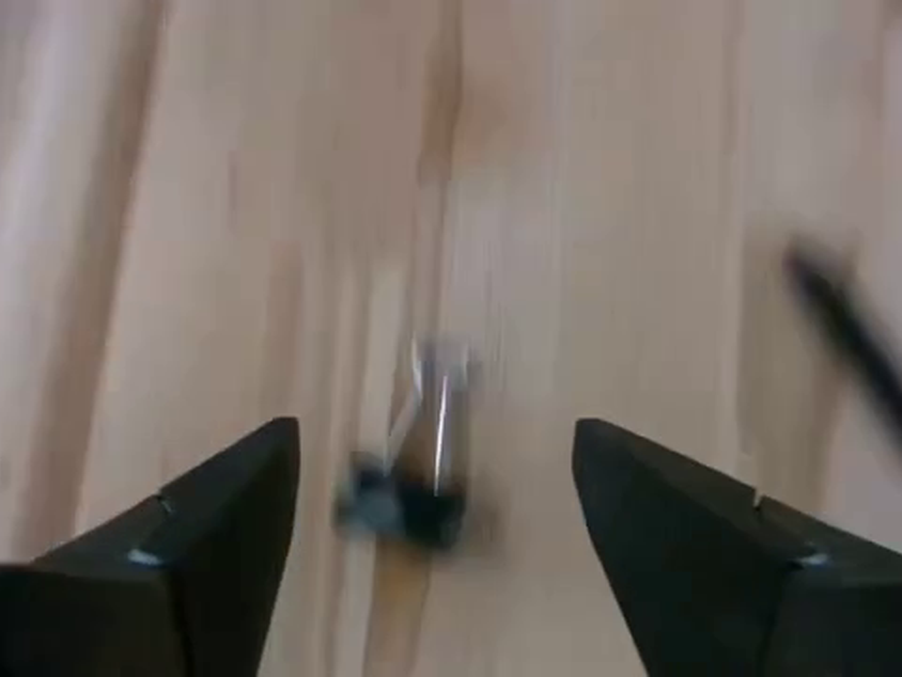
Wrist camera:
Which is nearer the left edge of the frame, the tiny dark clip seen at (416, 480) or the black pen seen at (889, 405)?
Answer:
The tiny dark clip.
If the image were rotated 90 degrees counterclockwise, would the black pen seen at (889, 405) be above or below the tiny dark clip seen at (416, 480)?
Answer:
Above.
